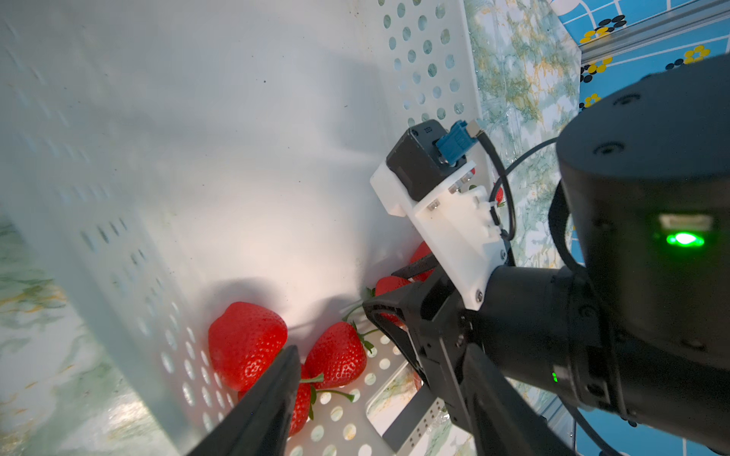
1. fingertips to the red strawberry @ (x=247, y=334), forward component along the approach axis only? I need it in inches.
1.6 in.
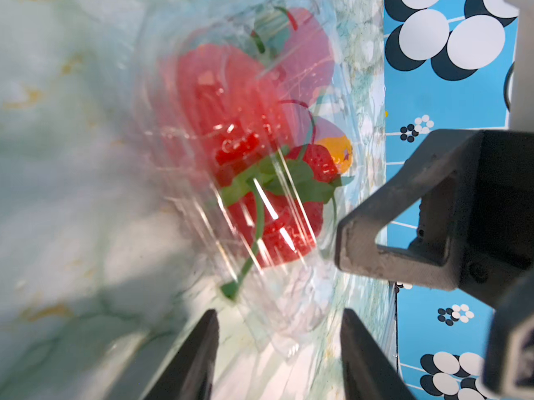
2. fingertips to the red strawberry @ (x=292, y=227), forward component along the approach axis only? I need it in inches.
0.7 in.
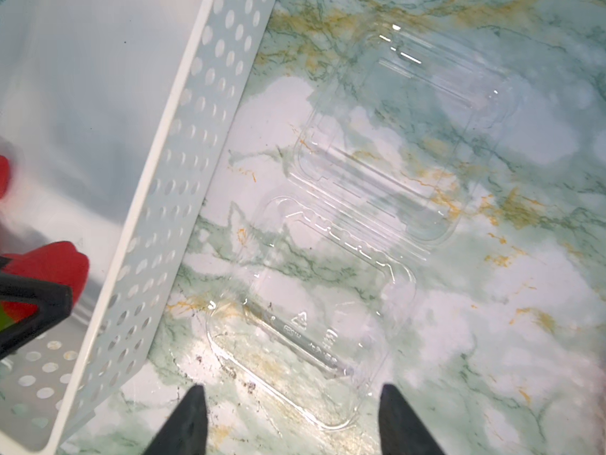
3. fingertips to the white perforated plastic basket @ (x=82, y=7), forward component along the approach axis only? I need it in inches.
9.6 in.
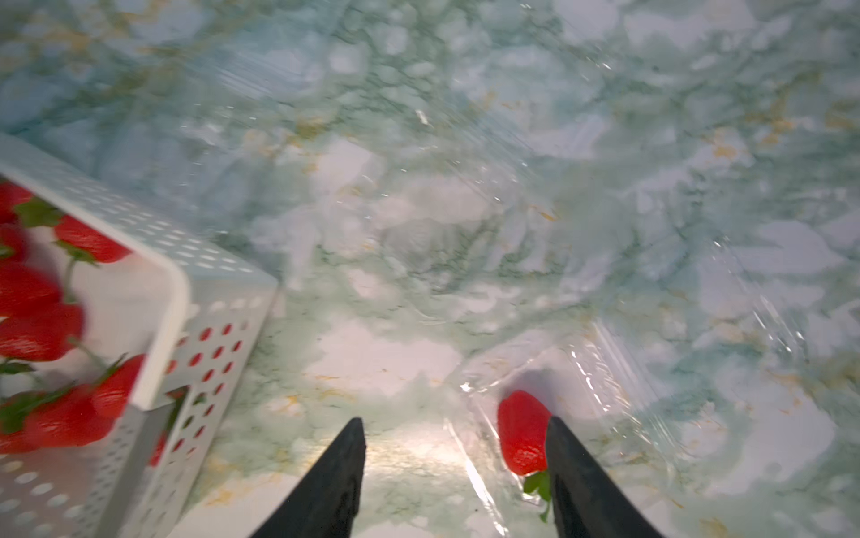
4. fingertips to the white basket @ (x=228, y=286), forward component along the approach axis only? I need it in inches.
3.3 in.
